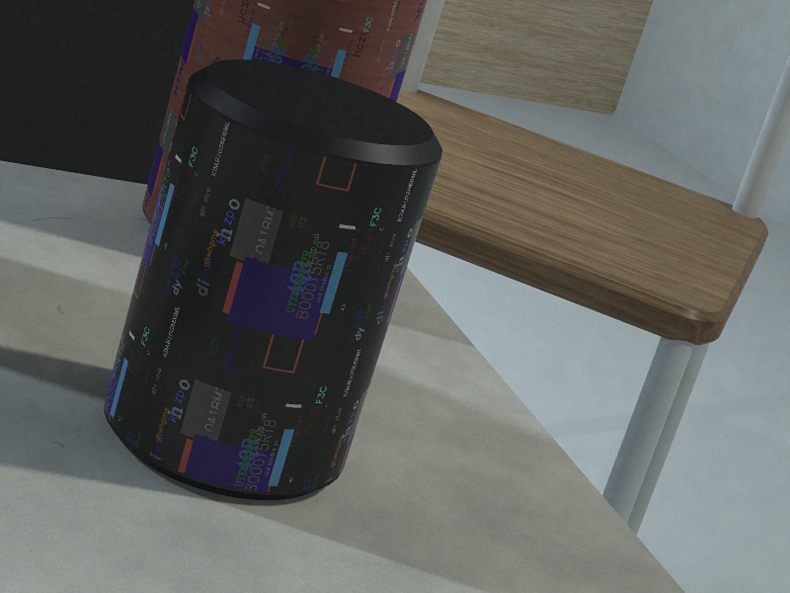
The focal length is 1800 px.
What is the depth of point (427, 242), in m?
1.517
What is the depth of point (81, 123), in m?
1.106
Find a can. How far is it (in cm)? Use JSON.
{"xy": [269, 278], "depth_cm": 48.4}
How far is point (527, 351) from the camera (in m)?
2.640
